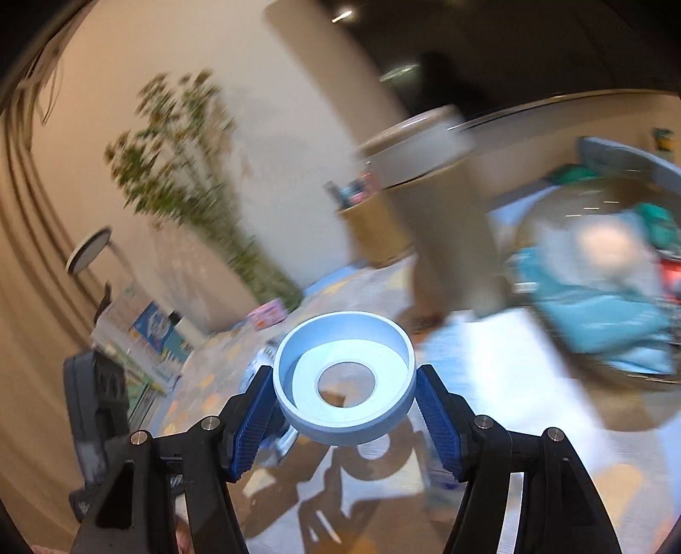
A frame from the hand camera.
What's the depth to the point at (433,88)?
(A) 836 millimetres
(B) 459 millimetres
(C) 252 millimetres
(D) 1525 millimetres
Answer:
C
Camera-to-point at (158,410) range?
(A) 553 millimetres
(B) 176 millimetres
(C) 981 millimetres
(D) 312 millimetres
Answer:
A
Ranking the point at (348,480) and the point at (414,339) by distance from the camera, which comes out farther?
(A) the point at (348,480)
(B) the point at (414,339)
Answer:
B
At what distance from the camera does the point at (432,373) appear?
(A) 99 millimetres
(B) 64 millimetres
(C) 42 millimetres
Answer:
A
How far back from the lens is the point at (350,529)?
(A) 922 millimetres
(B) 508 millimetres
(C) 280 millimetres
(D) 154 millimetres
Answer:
D
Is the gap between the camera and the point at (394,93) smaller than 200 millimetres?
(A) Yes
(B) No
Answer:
B
